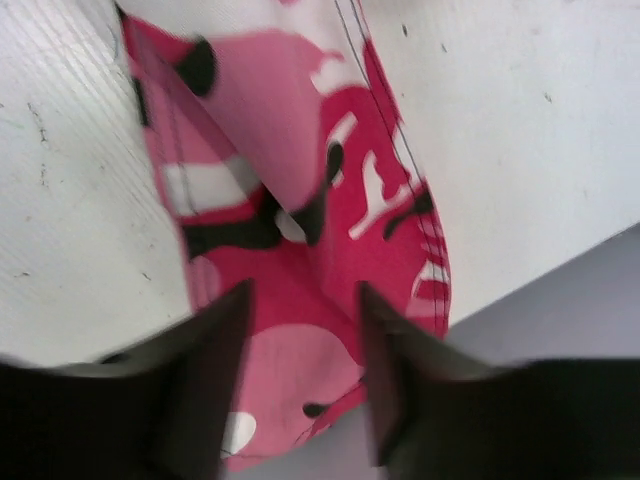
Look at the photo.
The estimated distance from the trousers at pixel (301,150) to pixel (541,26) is 13.8 cm.
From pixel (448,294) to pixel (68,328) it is 22.7 cm.
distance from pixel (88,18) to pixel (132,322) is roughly 14.8 cm
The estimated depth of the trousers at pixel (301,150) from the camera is 15.3 cm.
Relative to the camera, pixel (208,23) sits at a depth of 13.6 cm.
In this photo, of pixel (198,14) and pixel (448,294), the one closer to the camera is pixel (198,14).
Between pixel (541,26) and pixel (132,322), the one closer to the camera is pixel (541,26).
